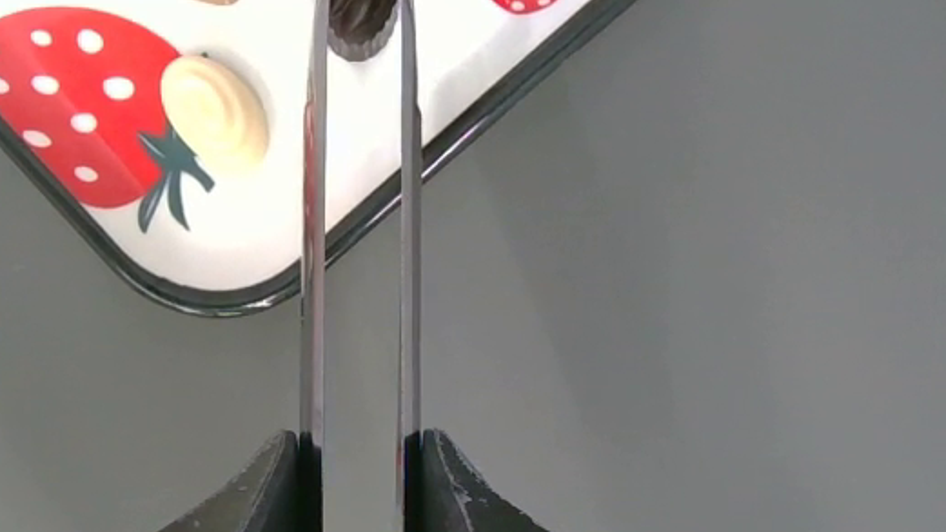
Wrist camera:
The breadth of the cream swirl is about 26 mm.
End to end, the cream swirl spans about 39 mm.
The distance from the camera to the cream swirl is 221 mm.
